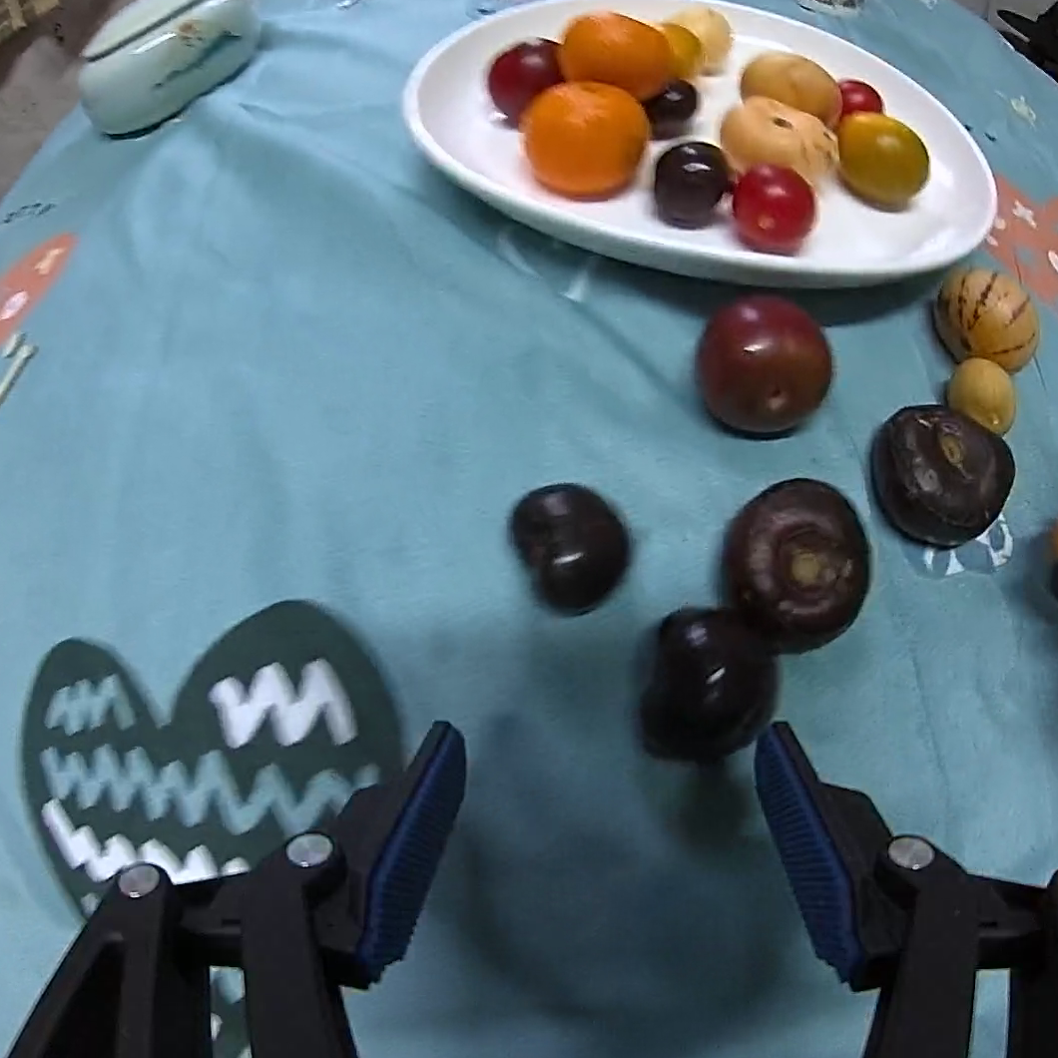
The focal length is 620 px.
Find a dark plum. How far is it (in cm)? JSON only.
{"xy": [708, 685], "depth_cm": 12.8}
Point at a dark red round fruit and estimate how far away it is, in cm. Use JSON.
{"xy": [765, 365], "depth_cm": 15.1}
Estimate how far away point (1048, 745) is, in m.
0.149
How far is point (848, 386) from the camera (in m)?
0.182
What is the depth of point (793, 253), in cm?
19.2
